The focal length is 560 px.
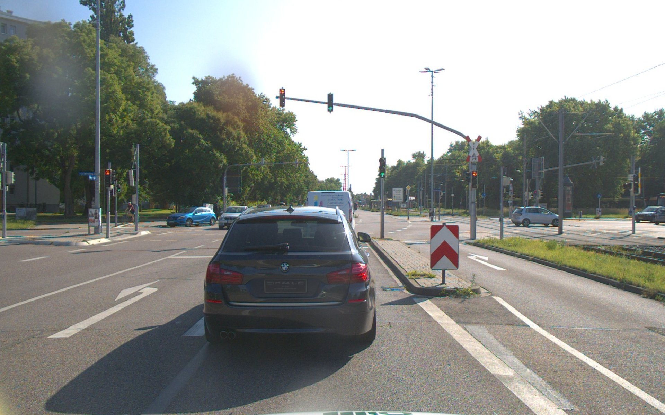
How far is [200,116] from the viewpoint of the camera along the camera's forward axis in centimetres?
5739

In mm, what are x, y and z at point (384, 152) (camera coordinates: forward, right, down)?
(23225, 1918, -2037)

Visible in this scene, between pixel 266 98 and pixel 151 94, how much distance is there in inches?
701

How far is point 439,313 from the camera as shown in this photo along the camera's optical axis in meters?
7.86

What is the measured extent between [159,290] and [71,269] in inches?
200

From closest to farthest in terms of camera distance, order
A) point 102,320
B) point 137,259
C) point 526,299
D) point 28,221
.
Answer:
point 102,320 → point 526,299 → point 137,259 → point 28,221

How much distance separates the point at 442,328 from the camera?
7.00m

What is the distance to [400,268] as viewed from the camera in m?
12.3

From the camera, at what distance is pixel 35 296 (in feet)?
31.3

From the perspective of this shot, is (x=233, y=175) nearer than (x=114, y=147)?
No

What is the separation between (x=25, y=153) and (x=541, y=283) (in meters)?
52.3

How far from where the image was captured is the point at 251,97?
220 ft

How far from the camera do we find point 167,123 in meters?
55.7

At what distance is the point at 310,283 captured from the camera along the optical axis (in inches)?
211

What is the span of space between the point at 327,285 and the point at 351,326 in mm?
436

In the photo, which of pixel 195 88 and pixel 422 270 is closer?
pixel 422 270

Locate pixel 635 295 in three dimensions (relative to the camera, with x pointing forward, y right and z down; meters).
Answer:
(10.07, 5.36, 1.57)

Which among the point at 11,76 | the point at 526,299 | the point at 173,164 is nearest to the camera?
the point at 526,299

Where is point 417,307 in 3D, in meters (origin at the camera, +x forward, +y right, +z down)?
(8.31, 1.18, 1.47)

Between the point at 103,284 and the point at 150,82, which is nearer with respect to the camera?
the point at 103,284

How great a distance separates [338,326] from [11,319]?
512 cm

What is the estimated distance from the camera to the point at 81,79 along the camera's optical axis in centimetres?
4862

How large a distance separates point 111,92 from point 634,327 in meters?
46.0
